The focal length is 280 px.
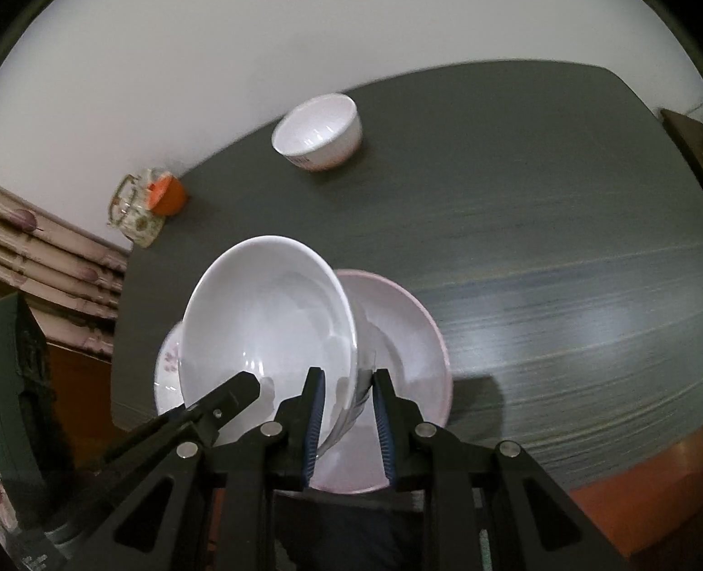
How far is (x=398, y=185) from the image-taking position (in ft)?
0.966

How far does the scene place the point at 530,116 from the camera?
25.9cm

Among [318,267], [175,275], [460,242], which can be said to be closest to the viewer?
[318,267]

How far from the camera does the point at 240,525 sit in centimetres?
3.8

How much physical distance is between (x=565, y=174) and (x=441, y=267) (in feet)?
0.618

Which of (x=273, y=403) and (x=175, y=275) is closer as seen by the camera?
(x=273, y=403)

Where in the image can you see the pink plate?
(397, 332)

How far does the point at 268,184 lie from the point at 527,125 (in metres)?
0.368

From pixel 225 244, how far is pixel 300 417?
0.355 metres

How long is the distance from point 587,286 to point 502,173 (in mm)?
146

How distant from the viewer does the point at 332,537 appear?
0.190 m

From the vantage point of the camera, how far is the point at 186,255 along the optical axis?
415mm

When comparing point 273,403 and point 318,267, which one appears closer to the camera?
point 318,267

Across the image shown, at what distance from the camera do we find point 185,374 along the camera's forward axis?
0.130m

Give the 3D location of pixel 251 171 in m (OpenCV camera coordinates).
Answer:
(-0.163, -0.189, 0.414)

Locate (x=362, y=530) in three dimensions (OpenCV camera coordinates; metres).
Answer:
(0.011, 0.227, 0.186)

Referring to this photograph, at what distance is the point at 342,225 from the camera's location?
0.304 meters

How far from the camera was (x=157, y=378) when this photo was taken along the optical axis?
0.292m
